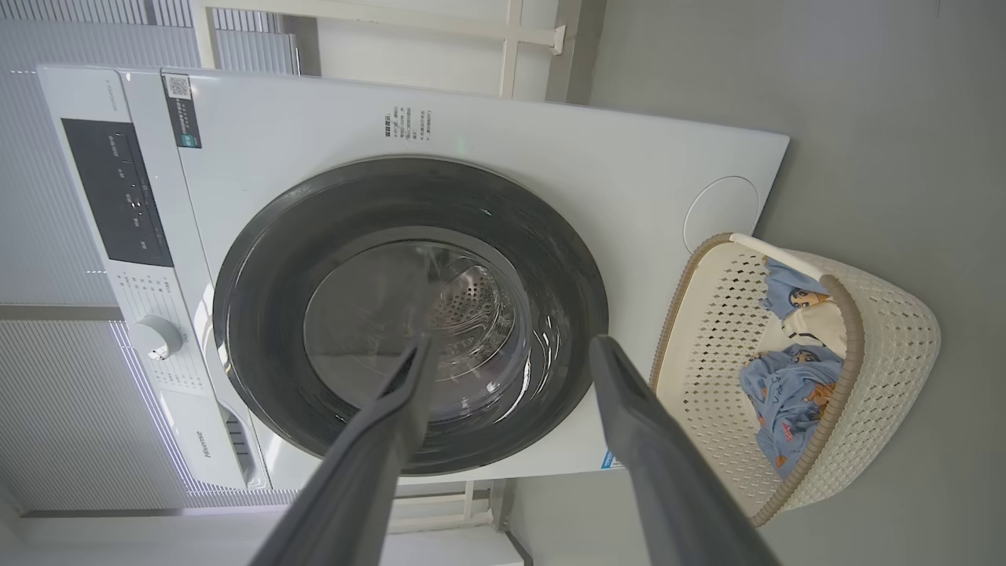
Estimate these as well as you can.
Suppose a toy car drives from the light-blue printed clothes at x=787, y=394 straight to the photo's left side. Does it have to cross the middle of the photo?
Yes
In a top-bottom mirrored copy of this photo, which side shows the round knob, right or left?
Left
